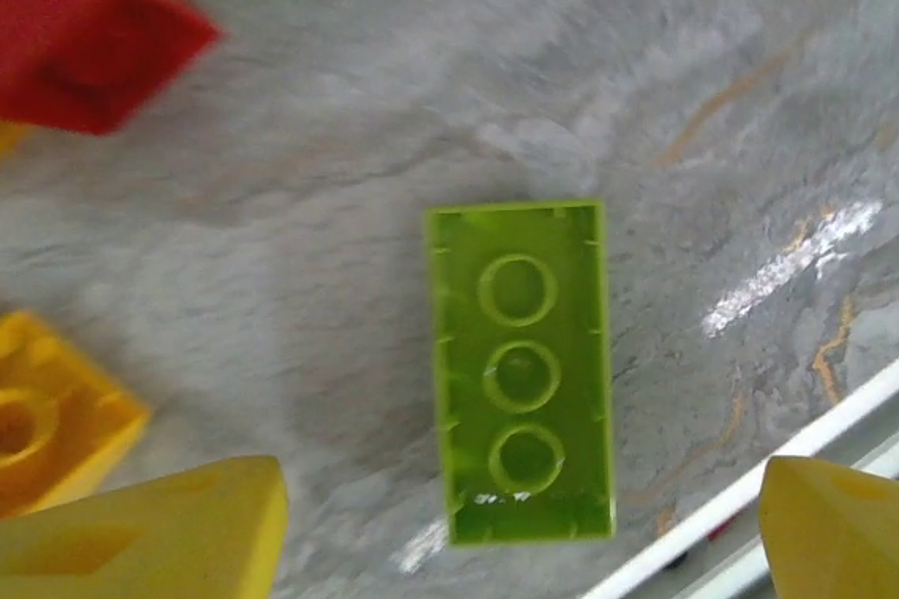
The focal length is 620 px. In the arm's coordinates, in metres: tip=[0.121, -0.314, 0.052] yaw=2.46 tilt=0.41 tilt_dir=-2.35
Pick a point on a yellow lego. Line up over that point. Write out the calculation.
Yellow lego: pixel (71, 424)
Spot straight below the gripper: (516, 441)
Error right in the image ≈ -0.081 m
Error up in the image ≈ 0.004 m
Image right, in the arm's axes = (cos(yaw), sin(yaw)) = (cos(2.46), sin(2.46)) = (-0.777, 0.630)
Image up, in the arm's axes = (-sin(yaw), cos(yaw)) = (-0.630, -0.777)
Move = error right × image right + error up × image up = -0.081 × (-0.777, 0.630) + 0.004 × (-0.630, -0.777) = (0.060, -0.054) m
Goal = tip + move = (0.121, -0.314) + (0.060, -0.054) = (0.181, -0.368) m
Length of the move = √(0.060² + (-0.054)²) = 0.081 m
Lined up before moving (within 0.02 m)? 0.081 ≥ 0.02, so no
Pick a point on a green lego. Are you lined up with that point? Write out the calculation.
Green lego: pixel (522, 361)
Spot straight below the gripper: (516, 441)
Error right in the image ≈ 0.001 m
Error up in the image ≈ 0.015 m
Image right, in the arm's axes = (cos(yaw), sin(yaw)) = (cos(2.46), sin(2.46)) = (-0.777, 0.630)
Image up, in the arm's axes = (-sin(yaw), cos(yaw)) = (-0.630, -0.777)
Move = error right × image right + error up × image up = 0.001 × (-0.777, 0.630) + 0.015 × (-0.630, -0.777) = (-0.010, -0.011) m
Goal = tip + move = (0.121, -0.314) + (-0.010, -0.011) = (0.111, -0.325) m
Length of the move = √((-0.010)² + (-0.011)²) = 0.015 m
Lined up (within 0.02 m)? 0.015 < 0.02, so yes
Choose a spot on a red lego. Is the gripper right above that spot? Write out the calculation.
Red lego: pixel (97, 37)
Spot straight below the gripper: (516, 441)
Error right in the image ≈ -0.065 m
Error up in the image ≈ 0.069 m
Image right, in the arm's axes = (cos(yaw), sin(yaw)) = (cos(2.46), sin(2.46)) = (-0.777, 0.630)
Image up, in the arm's axes = (-sin(yaw), cos(yaw)) = (-0.630, -0.777)
Move = error right × image right + error up × image up = -0.065 × (-0.777, 0.630) + 0.069 × (-0.630, -0.777) = (0.007, -0.095) m
Goal = tip + move = (0.121, -0.314) + (0.007, -0.095) = (0.128, -0.409) m
Length of the move = √(0.007² + (-0.095)²) = 0.095 m
Lined up (within 0.02 m)? 0.095 ≥ 0.02, so no
